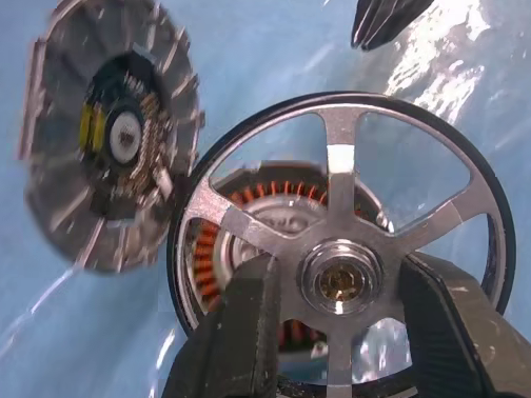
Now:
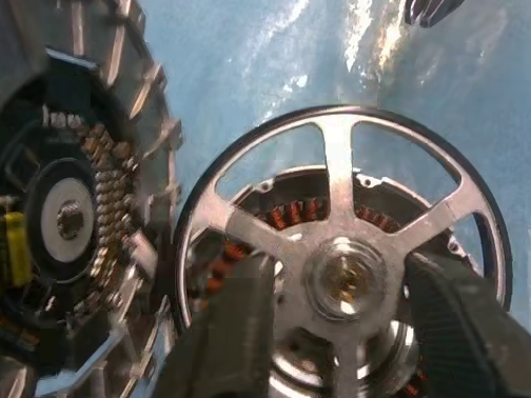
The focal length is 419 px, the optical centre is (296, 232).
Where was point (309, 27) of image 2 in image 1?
[316, 76]
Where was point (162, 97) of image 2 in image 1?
[195, 93]
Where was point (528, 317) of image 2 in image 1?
hidden
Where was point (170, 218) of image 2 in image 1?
[186, 171]
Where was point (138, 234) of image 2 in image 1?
[164, 170]
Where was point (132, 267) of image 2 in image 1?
[156, 190]
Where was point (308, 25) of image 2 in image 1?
[316, 75]
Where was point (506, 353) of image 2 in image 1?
on the gripper
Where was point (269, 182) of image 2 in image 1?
[259, 164]
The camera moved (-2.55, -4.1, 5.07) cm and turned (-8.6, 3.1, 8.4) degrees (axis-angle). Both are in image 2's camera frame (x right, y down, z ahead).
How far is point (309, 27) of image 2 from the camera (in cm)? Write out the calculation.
Same point in image 1: (316, 76)
Lens distortion: small
Without the rotation = (316, 76) rotated by (8.6, -3.1, -8.4) degrees = (264, 0)
Shift in x = 264 - 309 = -45 px
Pixels from centre = 264 - 296 = -32 px
Depth = (focal length · move right - pixels from centre · move ahead) / shift = (419 · (-2.55) - (-32) · 5.07) / (-45) = (-1068.45 - (-162.24)) / (-45) = -906.21 / (-45) = 20.1 cm
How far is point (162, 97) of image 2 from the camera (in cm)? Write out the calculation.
Same point in image 1: (195, 93)
Lens distortion: small
Without the rotation = (195, 93) rotated by (8.6, -3.1, -8.4) degrees = (138, 36)
Shift in y = 36 - 97 = -61 px
Pixels from centre = 36 - 232 = -196 px
Depth = (focal length · move down - pixels from centre · move ahead) / shift = (419 · (-4.1) - (-196) · 5.07) / (-61) = (-1717.9 - (-993.72)) / (-61) = -724.18 / (-61) = 11.9 cm
